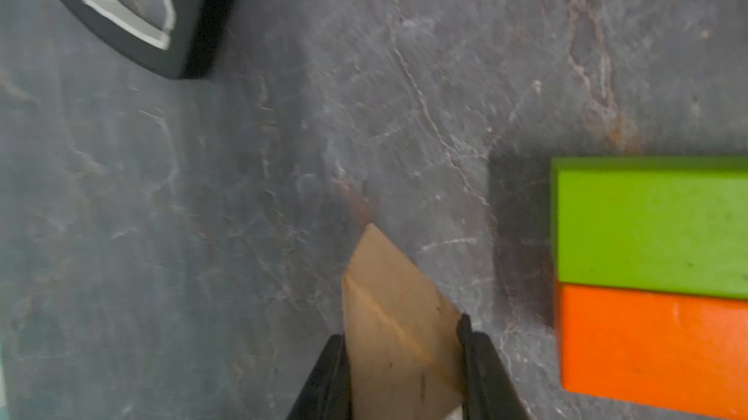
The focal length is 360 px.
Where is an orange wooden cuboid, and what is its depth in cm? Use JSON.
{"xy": [704, 355], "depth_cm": 9.2}
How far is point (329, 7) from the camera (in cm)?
14.5
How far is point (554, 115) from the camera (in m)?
0.123
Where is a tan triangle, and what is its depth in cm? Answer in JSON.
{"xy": [401, 320], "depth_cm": 8.3}
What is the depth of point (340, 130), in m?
0.149
